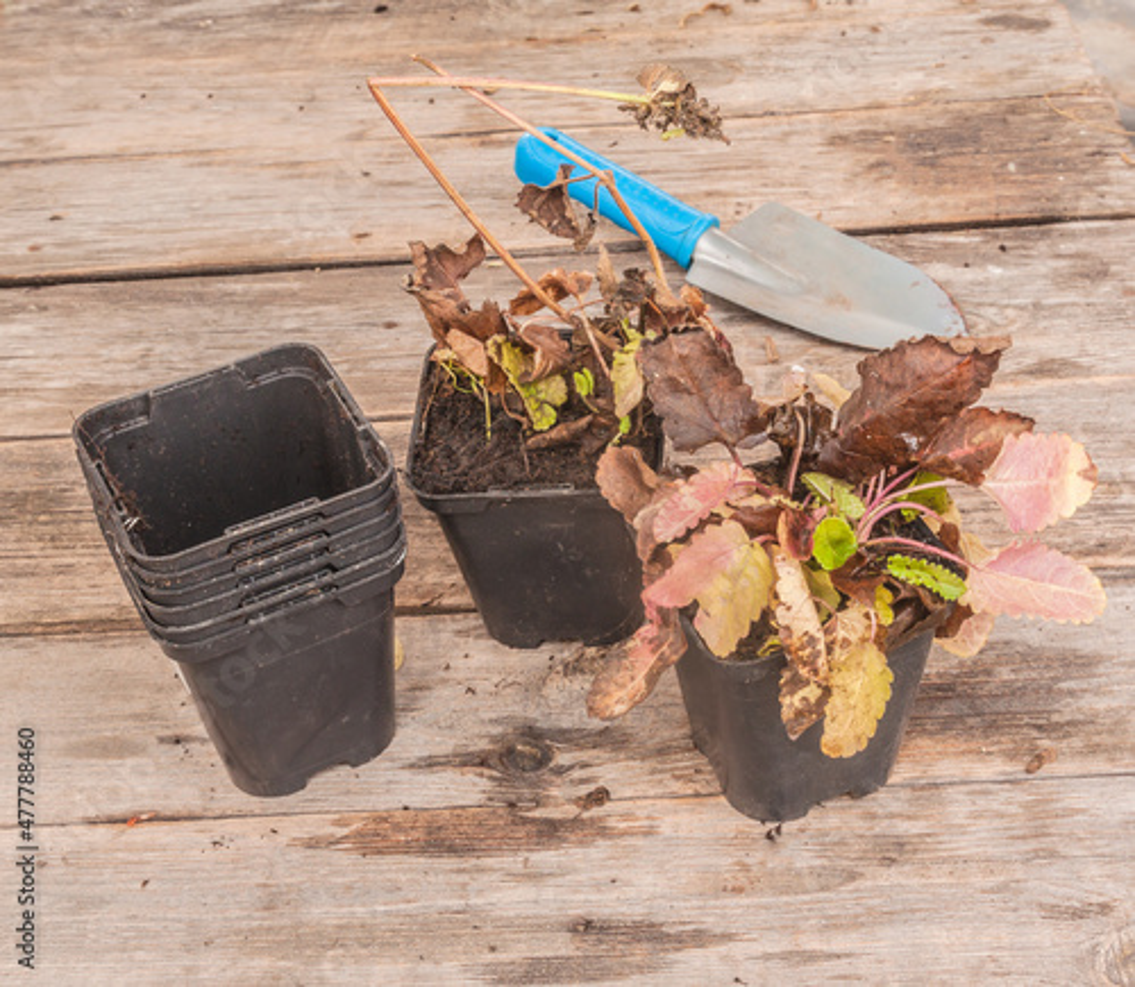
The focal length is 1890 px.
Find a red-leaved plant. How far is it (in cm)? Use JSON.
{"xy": [838, 522], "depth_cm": 68.7}
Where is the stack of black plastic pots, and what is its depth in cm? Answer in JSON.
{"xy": [262, 554], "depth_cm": 72.9}
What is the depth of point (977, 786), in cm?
80.2
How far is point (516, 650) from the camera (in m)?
0.867
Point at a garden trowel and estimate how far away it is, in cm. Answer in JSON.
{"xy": [766, 257], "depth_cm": 99.8}
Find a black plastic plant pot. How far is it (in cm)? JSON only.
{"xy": [230, 457], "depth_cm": 82.9}
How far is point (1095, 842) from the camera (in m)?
0.777
